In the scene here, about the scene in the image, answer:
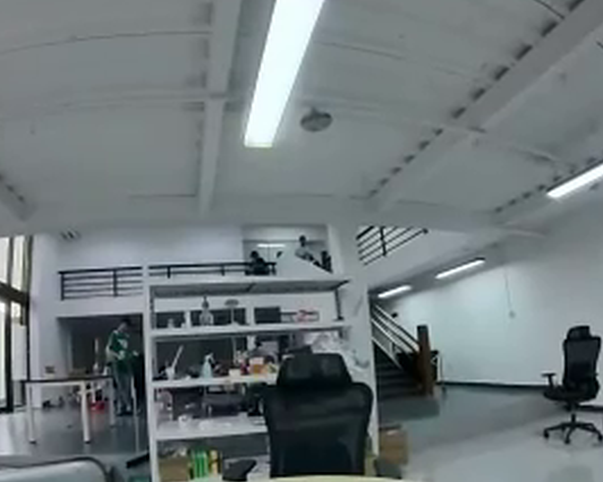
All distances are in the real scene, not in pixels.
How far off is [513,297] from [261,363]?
163.91 inches

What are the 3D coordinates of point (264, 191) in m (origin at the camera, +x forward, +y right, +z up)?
(3.629, -0.382, 0.528)

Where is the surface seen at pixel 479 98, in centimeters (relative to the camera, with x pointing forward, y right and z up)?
(251.3, 133.4, 109.1)

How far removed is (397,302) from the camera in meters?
5.90

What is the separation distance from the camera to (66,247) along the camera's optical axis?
439.4 cm

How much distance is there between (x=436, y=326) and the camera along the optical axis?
5.69 m

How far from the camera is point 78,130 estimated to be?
2.17 m

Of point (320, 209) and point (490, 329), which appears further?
point (490, 329)

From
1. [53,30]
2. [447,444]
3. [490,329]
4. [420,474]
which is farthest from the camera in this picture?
[490,329]

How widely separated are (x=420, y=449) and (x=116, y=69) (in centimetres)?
421.2

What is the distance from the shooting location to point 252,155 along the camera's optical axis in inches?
117.56

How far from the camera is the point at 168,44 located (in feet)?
5.82

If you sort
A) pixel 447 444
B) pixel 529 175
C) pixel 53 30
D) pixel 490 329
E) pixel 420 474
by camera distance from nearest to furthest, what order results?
pixel 53 30 → pixel 420 474 → pixel 447 444 → pixel 529 175 → pixel 490 329

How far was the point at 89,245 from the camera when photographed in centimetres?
455.8

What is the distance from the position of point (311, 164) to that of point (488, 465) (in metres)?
3.25

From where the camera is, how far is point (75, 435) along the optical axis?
299.7 centimetres

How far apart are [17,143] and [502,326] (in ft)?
20.68

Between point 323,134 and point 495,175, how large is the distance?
2104 mm

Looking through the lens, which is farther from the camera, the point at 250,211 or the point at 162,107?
the point at 250,211

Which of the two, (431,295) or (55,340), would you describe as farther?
(431,295)

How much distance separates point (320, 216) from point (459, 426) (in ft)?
10.11

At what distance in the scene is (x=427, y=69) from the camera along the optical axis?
2.26 m

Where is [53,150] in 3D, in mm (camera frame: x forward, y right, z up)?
(2271, -1886, 817)
